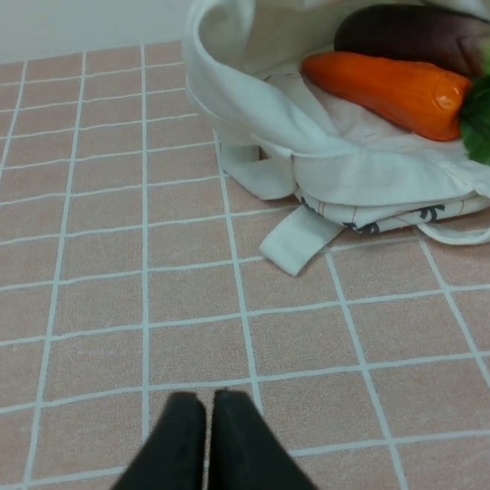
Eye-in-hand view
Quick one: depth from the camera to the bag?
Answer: 30.9 centimeters
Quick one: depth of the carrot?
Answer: 38.6 centimeters
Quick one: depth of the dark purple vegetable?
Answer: 39.1 centimeters
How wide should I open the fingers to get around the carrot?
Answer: 3.3 centimeters
